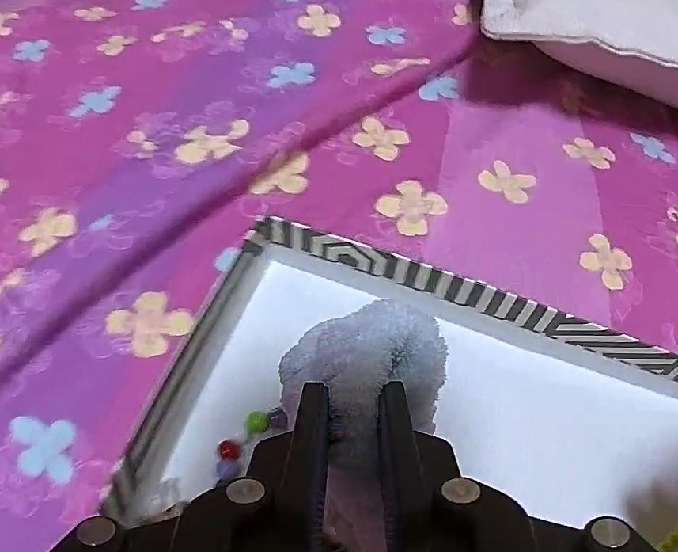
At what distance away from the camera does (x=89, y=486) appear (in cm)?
18.3

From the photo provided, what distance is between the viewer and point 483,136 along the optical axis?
0.325m

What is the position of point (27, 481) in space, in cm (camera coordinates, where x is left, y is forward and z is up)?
(14.7, 17.9, -9.6)

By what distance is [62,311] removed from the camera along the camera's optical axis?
0.217m

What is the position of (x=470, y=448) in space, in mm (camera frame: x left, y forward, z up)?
(-58, 204, -78)

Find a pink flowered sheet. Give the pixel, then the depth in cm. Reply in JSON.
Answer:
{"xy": [78, 121], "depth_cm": 31.5}

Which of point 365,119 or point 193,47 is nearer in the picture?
point 365,119

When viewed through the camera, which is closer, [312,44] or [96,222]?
[96,222]

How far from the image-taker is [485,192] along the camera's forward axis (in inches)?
11.56

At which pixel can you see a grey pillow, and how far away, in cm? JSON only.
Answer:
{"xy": [656, 42], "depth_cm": 26.7}

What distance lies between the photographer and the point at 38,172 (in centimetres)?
28.6

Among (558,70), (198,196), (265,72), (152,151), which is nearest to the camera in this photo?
(198,196)

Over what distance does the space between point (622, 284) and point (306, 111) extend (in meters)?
0.230

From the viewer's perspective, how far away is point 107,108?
0.324 meters

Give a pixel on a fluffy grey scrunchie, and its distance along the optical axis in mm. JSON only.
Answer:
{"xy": [367, 349], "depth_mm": 122}

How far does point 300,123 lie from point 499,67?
0.657 feet

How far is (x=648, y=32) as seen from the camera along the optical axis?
269 millimetres

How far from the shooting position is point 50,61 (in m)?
0.354

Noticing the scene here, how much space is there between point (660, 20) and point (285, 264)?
332mm

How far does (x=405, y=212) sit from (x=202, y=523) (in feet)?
0.766
